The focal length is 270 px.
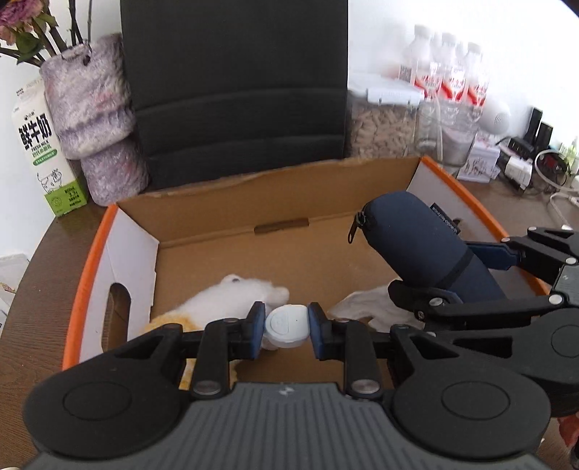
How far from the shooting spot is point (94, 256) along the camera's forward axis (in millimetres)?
168

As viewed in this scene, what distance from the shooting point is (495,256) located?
0.143 metres

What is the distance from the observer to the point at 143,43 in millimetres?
204

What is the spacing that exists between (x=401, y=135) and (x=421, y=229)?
0.779 feet

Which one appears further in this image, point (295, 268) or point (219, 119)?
point (219, 119)

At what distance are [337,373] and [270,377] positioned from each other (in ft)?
0.161

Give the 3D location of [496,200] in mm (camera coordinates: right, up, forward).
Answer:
(323, 65, 322)

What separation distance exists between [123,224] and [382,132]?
32.3 centimetres

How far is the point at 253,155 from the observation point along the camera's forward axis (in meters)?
0.326

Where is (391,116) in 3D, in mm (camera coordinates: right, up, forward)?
(134, 163, 306)

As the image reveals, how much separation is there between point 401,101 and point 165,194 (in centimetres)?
29.6

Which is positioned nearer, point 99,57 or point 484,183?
point 99,57

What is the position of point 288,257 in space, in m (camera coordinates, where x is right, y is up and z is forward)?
(0.001, -0.014, 0.257)

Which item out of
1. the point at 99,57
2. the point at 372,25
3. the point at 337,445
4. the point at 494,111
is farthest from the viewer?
the point at 494,111

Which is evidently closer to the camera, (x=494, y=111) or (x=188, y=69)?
(x=188, y=69)

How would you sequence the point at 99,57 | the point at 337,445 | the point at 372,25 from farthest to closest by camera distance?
the point at 372,25
the point at 99,57
the point at 337,445

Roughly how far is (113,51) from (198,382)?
0.358 m

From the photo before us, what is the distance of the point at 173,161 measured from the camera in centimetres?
31.3

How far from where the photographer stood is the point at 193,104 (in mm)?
270

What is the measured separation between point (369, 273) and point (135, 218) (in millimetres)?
233

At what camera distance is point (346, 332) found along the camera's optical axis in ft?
0.307

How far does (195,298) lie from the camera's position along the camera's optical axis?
0.171m

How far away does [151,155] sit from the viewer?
301 millimetres
